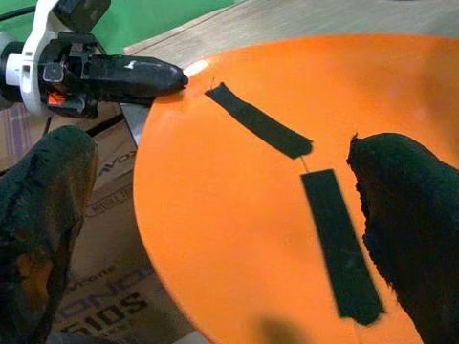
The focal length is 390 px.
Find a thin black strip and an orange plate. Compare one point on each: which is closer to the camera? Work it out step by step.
Thin black strip: at (357, 296), depth ≈ 16.0 cm
Orange plate: at (228, 227), depth ≈ 20.3 cm
Compare the depths: 16.0 < 20.3
Closer to the camera: thin black strip
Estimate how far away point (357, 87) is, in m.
0.259
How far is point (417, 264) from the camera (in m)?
0.073
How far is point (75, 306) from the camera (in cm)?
67.3
